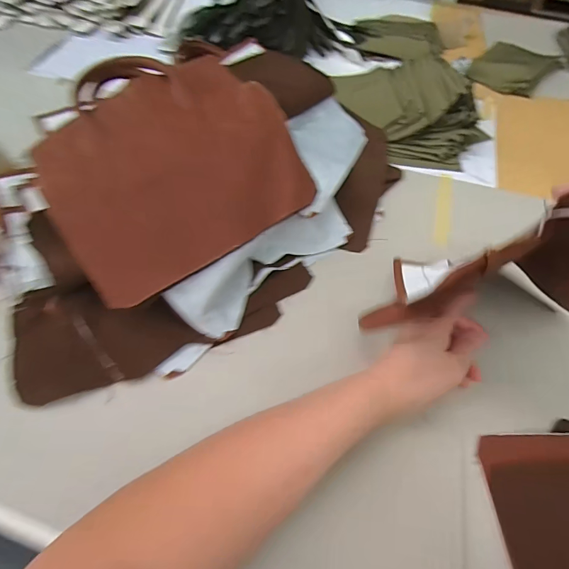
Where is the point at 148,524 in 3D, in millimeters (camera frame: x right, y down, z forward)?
(-75, 133, 205)

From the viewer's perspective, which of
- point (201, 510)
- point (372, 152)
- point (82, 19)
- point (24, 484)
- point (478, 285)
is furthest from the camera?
point (82, 19)

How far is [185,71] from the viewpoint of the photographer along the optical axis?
16.29 inches

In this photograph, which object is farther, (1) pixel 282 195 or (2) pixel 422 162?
(2) pixel 422 162

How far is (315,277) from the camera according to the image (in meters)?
0.44

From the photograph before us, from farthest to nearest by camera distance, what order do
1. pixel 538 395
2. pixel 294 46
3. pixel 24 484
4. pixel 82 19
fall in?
pixel 82 19 > pixel 294 46 > pixel 538 395 > pixel 24 484

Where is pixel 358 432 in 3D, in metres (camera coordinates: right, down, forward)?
(0.057, 0.113, 0.284)

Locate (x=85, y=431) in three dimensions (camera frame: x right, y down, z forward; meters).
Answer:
(-0.174, 0.128, 0.324)

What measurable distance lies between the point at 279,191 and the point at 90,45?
2.123 ft

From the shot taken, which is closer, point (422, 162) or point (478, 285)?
point (478, 285)

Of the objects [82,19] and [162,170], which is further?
[82,19]

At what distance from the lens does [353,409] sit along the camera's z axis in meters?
0.29

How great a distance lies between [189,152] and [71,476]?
0.31 metres

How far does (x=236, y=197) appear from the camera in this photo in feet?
1.24

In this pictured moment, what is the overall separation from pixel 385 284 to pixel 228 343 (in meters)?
0.19

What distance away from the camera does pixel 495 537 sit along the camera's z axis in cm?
28.6

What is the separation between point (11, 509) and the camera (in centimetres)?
29.9

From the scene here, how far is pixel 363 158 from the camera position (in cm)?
52.6

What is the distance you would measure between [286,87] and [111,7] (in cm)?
58.9

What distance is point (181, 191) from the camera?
13.97 inches

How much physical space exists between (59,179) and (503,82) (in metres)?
0.79

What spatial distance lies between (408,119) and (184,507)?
23.04 inches

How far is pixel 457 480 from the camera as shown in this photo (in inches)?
12.16
